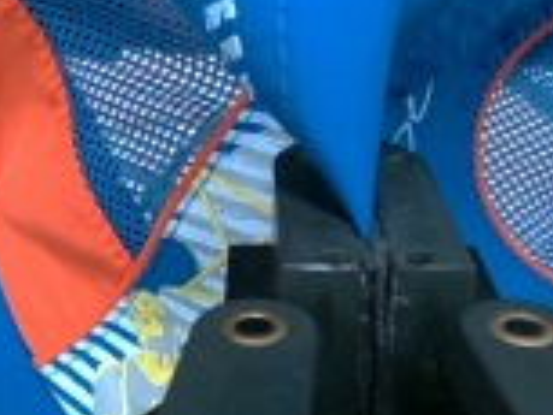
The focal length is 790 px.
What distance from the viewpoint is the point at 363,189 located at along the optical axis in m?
0.093

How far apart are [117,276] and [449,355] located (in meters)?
0.071

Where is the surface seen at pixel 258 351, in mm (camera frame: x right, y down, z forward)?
(-2, 12, 69)

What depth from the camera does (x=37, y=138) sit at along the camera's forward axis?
0.138 metres

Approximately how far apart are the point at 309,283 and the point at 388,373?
0.013 metres

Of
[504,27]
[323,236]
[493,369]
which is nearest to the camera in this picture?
[493,369]

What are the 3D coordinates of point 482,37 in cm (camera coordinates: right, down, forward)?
(3.2, -2.6, 12.0)

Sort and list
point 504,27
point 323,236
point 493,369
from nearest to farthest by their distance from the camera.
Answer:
point 493,369, point 323,236, point 504,27

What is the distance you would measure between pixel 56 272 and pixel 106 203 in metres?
0.015

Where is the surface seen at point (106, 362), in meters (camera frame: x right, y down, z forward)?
(-0.028, 0.025, 0.130)

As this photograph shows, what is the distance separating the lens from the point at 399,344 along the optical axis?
0.082 metres

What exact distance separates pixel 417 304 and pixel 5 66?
9.1 cm

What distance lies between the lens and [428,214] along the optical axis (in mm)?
91

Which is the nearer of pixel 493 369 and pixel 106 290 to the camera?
pixel 493 369

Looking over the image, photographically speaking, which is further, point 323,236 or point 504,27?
point 504,27

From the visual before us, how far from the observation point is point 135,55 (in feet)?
0.418

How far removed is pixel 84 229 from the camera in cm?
13.3

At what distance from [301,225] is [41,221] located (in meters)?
0.061

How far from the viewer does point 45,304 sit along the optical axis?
135 millimetres

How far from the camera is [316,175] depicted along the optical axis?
0.107 metres

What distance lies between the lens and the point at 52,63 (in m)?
0.133

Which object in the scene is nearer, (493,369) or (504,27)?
(493,369)

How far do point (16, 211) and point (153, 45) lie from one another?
1.53 inches
